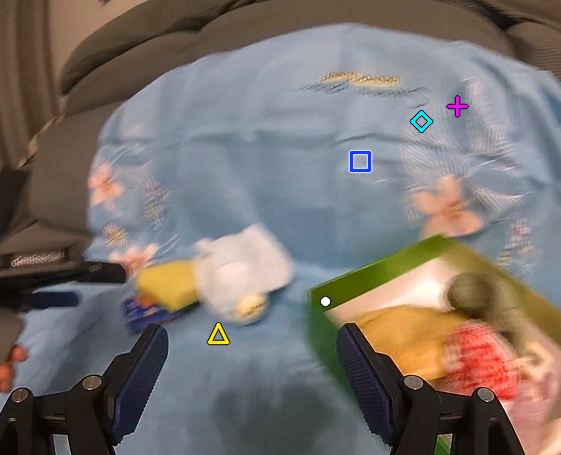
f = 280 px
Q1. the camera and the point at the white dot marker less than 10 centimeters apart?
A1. No

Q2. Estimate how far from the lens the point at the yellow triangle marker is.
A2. ~28.4 centimeters

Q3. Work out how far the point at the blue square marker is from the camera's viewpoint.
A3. ~32.3 centimeters

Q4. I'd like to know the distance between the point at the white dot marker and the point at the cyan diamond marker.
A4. ~24.5 centimeters

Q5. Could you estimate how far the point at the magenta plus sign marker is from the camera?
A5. ~26.5 centimeters

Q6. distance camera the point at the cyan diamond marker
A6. ~29.0 centimeters

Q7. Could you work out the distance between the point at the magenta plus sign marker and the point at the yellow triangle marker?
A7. ~39.5 centimeters

